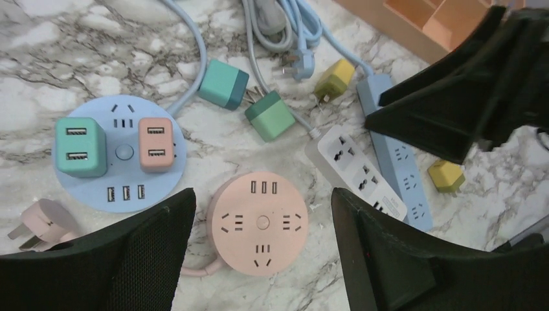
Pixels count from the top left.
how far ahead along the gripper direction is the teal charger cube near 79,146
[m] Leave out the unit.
0.055
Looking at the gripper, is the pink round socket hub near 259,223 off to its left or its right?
left
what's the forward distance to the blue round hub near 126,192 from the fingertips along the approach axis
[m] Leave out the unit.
0.055
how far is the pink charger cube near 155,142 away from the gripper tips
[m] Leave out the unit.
0.118
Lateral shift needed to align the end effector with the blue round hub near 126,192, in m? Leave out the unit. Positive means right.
-0.126
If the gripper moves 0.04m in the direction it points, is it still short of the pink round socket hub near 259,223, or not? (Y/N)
Y.
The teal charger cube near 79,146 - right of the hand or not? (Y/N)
N.
